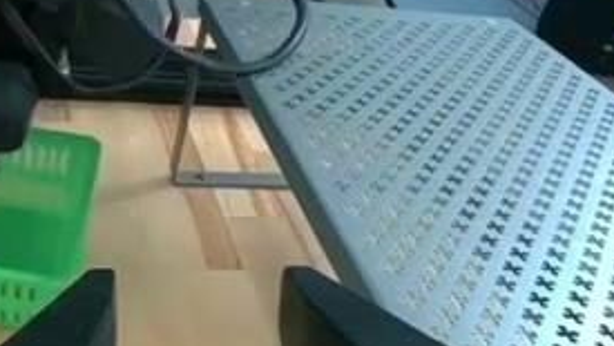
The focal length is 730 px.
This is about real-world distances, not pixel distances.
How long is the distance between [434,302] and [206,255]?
0.744ft

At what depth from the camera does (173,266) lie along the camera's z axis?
432 mm

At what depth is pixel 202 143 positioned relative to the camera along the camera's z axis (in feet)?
1.83

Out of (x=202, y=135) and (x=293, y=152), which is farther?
(x=202, y=135)

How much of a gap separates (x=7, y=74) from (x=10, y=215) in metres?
0.13

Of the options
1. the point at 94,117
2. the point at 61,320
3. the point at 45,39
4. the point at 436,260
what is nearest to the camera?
the point at 61,320

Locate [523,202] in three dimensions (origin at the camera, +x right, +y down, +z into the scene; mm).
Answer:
(85, 12, 320)

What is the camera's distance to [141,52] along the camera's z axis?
0.35 m

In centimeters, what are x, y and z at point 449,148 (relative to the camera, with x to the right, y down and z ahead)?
(6.1, -1.1, 34.3)

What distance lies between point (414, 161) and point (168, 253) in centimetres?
18.1

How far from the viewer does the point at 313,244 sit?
48.6cm

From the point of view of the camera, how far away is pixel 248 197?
20.18 inches

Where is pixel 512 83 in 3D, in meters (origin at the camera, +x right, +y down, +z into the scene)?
(0.107, -0.048, 0.426)

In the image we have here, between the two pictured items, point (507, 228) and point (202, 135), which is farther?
point (202, 135)

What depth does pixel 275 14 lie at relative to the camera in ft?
1.45

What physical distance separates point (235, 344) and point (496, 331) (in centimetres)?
18.5

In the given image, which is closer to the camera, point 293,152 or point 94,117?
point 293,152

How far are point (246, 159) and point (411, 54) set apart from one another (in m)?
0.17

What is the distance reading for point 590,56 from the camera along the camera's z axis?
3329 mm

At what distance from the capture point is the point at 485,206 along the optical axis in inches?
12.14

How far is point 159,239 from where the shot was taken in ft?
1.47

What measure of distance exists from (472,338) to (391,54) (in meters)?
0.22

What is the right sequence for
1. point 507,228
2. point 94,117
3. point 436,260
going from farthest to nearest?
point 94,117 > point 507,228 > point 436,260
